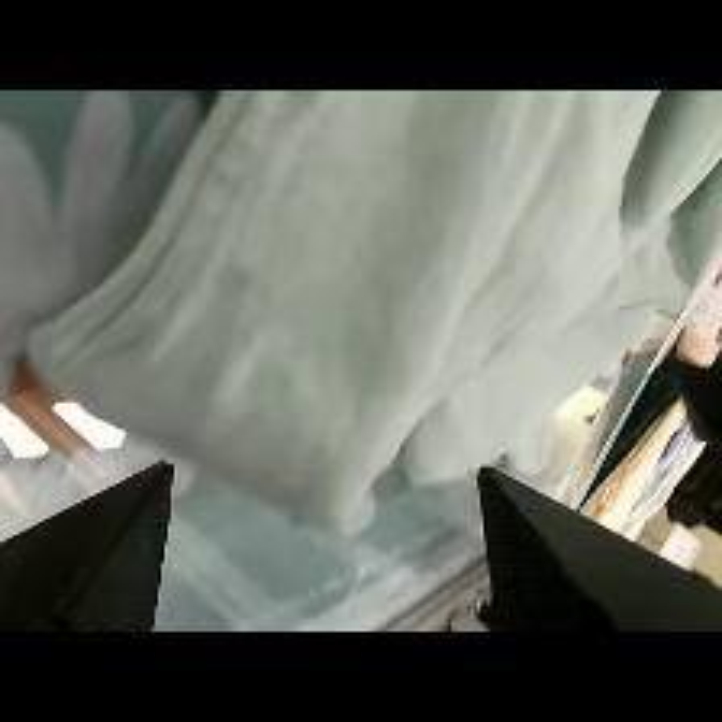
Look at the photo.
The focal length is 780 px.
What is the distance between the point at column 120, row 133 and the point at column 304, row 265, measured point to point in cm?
7.9 cm

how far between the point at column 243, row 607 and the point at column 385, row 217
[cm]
15.7 cm

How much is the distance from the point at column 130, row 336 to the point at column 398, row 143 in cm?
10.1 cm

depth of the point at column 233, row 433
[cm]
23.2 cm

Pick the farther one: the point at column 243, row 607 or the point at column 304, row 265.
the point at column 243, row 607

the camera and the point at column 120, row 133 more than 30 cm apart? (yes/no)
no

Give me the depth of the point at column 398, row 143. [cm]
22.7 cm

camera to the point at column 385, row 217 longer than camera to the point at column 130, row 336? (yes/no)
yes

